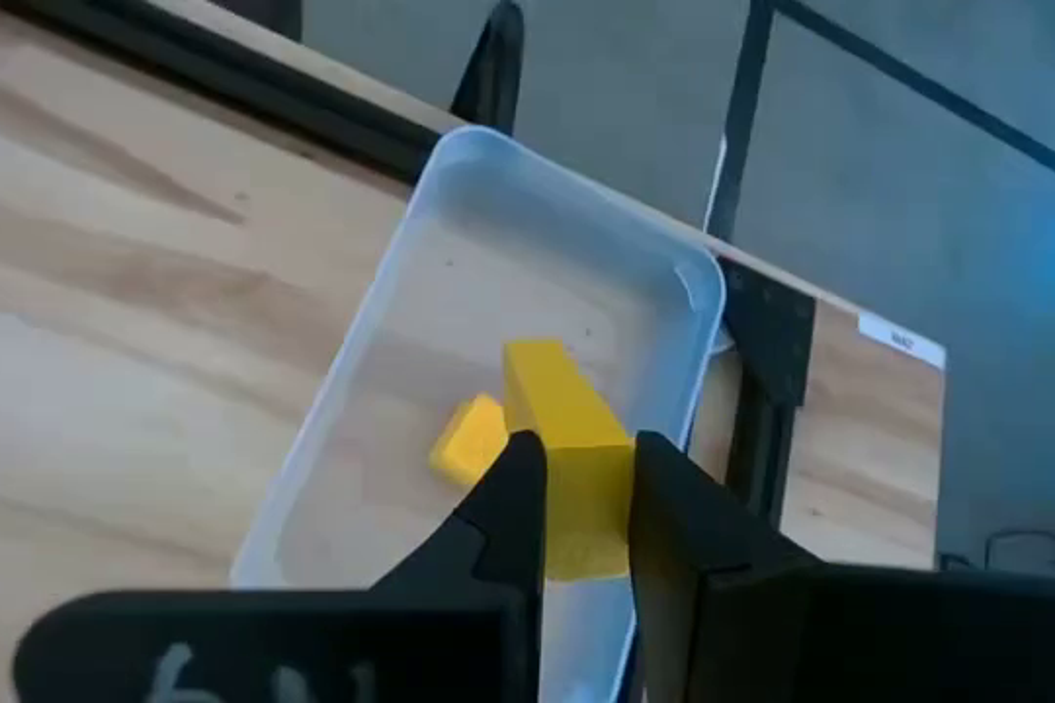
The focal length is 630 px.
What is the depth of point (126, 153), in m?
0.254
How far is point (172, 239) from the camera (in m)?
0.253
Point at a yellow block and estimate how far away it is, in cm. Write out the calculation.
Position in the image: (471, 442)
Endpoints: (449, 479), (496, 402)
Apparent size = √((496 − 449)² + (479 − 402)²) = 90 px
True size ≈ 3.4 cm
Depth = focal length × true size / apparent size = 630 × 3.4 / 90 = 23.8 cm
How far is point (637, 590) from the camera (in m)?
0.081
